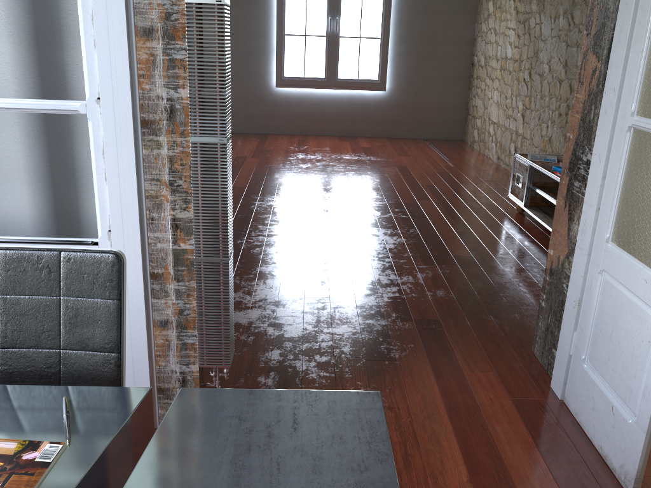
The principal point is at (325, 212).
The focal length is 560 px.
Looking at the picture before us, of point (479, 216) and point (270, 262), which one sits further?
point (479, 216)

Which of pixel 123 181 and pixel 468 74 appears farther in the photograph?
pixel 468 74

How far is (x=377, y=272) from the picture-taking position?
3.53 meters

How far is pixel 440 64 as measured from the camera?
8087mm

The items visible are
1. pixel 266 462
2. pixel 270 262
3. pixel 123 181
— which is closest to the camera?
pixel 266 462

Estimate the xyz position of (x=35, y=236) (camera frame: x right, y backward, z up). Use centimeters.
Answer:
(-114, -221, -9)

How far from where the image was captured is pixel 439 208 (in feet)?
16.2

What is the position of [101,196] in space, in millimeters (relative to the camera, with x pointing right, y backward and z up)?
(-718, -1803, 53)

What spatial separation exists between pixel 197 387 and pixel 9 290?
900mm

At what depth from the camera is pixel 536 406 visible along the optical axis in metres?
2.28

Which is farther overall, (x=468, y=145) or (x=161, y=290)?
(x=468, y=145)

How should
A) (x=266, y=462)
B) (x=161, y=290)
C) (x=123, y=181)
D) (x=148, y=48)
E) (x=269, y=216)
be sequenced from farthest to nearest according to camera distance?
(x=269, y=216) → (x=161, y=290) → (x=123, y=181) → (x=148, y=48) → (x=266, y=462)

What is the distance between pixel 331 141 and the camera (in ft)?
25.9

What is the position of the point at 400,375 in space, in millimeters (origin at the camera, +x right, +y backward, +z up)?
(330, -2462, -712)

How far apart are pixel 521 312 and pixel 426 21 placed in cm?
583

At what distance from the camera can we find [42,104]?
5.63 ft

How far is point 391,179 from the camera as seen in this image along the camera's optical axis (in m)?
5.89

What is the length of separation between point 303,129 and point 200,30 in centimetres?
667

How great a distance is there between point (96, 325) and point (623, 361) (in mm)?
1678

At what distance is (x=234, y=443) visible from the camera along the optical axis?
1.06m

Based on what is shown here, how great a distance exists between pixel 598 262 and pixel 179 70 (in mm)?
1612

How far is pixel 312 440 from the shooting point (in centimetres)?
108

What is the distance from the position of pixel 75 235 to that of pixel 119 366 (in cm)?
109
